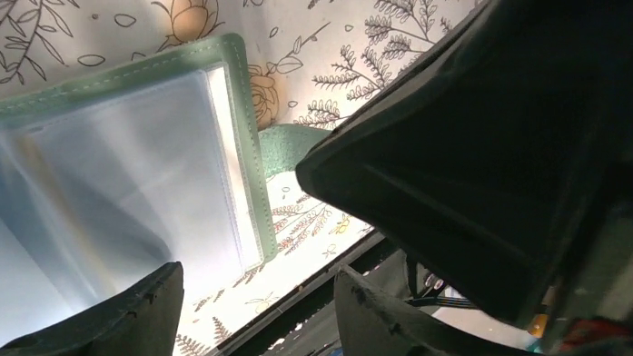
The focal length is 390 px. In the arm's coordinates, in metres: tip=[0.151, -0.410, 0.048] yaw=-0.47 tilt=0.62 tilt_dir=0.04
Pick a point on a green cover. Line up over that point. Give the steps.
Green cover: at (215, 50)
Where the gripper would land: (220, 232)
Gap right in the image ≈ 0.004 m
Gap up in the image ≈ 0.074 m
Image right, in the arm's axes = (cos(yaw), sin(yaw)) = (cos(-0.47), sin(-0.47)) = (0.892, -0.453)
Image up, in the arm's axes = (-sin(yaw), cos(yaw)) = (0.453, 0.892)
Move = gap right × image right + gap up × image up = 0.004 × (0.892, -0.453) + 0.074 × (0.453, 0.892) = (0.037, 0.064) m
Target = tip + move = (0.151, -0.410) + (0.037, 0.064) = (0.188, -0.346) m
Distance to move = √(0.037² + 0.064²) = 0.074 m
Lined up before moving (within 0.02 m)? 0.074 ≥ 0.02, so no
